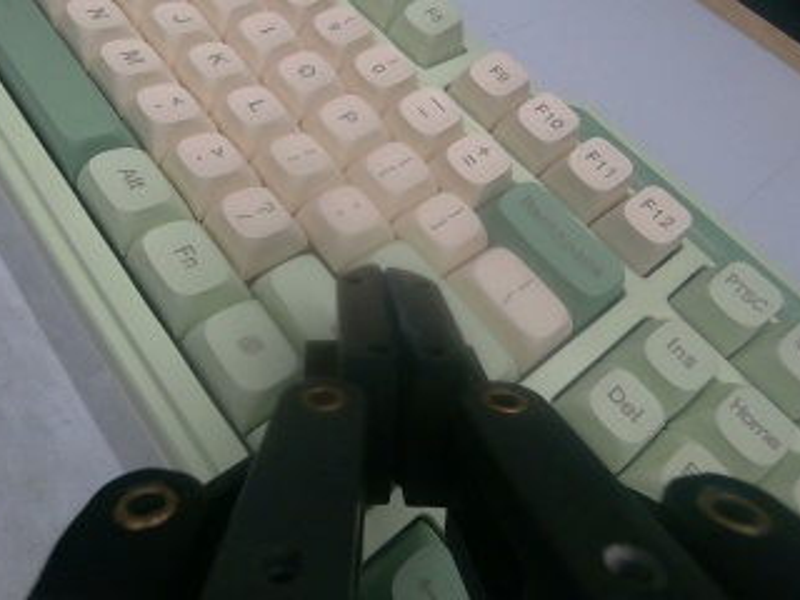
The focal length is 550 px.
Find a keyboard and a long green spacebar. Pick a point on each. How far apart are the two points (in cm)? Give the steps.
Keyboard: pixel (243, 146), depth ≈ 13.2 cm
Long green spacebar: pixel (78, 126), depth ≈ 12.3 cm
Difference across the image ≈ 3.6 cm
Depth difference = 13.2 − 12.3 = 0.9 cm
Straight-line distance = √(difference across the image² + depth difference²) = √(3.6² + 0.9²) = 3.7 cm
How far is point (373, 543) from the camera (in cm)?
9.1
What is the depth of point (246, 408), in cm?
10.0
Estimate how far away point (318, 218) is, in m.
0.123
